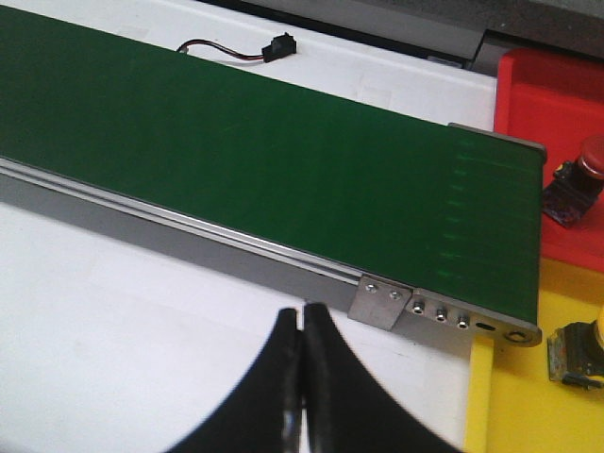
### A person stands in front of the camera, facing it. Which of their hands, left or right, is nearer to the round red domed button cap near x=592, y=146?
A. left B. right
A

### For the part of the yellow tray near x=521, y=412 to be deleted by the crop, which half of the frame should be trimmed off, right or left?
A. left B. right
B

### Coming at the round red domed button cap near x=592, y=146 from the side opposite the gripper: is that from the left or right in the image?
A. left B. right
B

